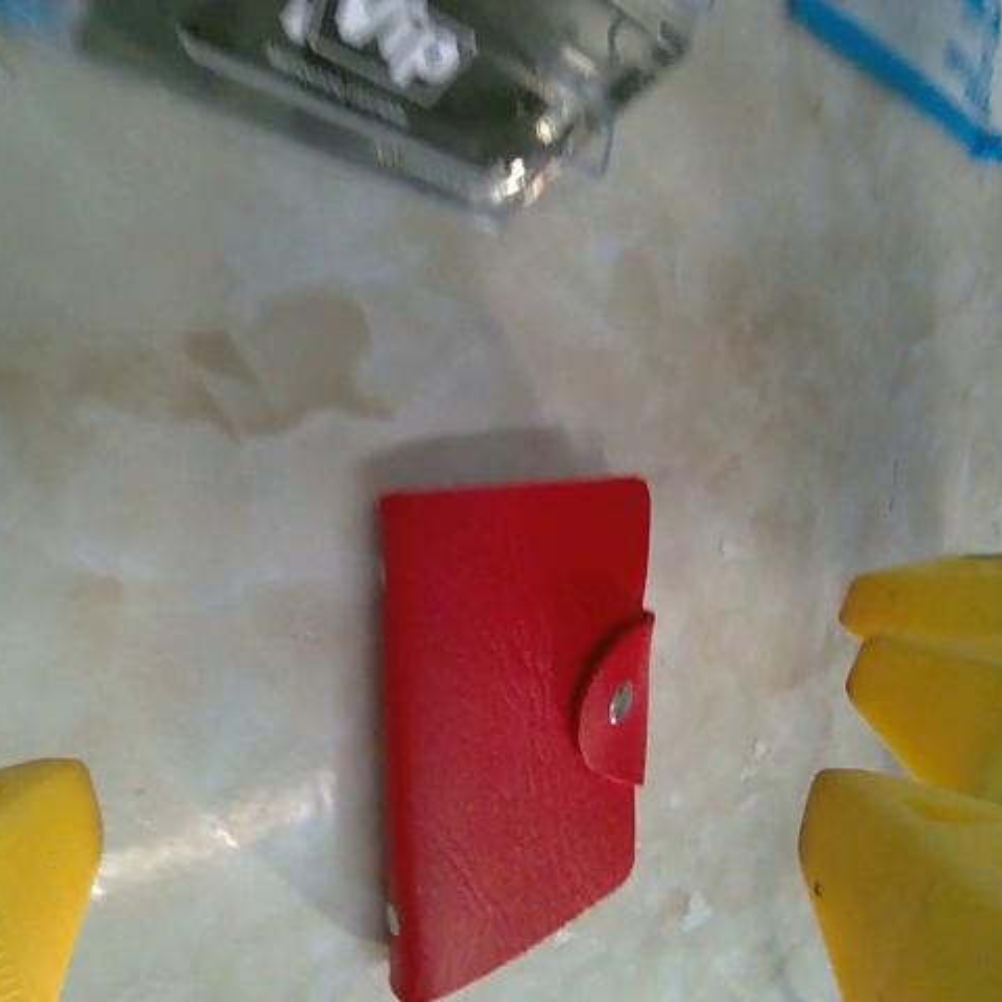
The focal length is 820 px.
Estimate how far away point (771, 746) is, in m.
0.282
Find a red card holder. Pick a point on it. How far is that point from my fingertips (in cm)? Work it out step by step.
Where the fingertips would meet: at (450, 807), depth ≈ 9.4 cm
Red card holder: at (514, 616), depth ≈ 17.9 cm
Ahead = object depth − fingertip depth = 17.9 − 9.4 = 8.5 cm
Right of the fingertips ≈ 1.5 cm
Down from the fingertips ≈ -1.1 cm
Distance = √(ahead² + right² + down²) = √(8.5² + 1.5² + (-1.1)²) = 8.7 cm
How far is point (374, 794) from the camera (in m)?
0.179
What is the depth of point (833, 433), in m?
0.296
